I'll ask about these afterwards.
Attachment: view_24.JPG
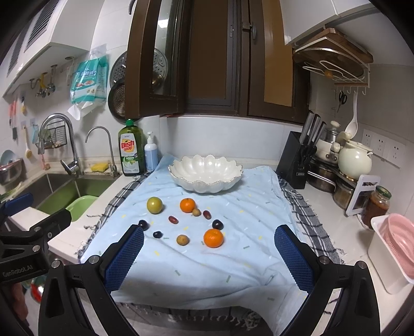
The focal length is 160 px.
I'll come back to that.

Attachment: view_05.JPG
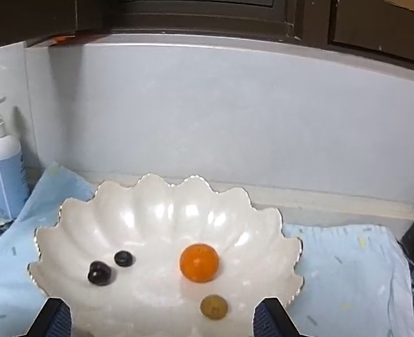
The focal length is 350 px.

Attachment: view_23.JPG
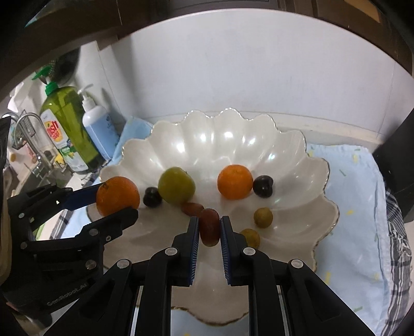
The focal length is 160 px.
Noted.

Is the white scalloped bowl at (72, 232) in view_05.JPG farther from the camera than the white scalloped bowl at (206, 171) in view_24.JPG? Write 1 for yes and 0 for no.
0

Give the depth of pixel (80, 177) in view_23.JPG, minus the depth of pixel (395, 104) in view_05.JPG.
-4.4 inches

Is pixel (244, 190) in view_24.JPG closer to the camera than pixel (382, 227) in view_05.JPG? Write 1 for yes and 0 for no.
0

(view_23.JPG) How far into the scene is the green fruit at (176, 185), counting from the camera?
7.2 inches

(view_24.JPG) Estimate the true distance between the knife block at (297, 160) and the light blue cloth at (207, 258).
20.0 inches

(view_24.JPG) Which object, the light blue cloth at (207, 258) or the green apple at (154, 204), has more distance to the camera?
The green apple

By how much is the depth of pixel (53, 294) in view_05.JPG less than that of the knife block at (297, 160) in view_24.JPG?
11.0 inches

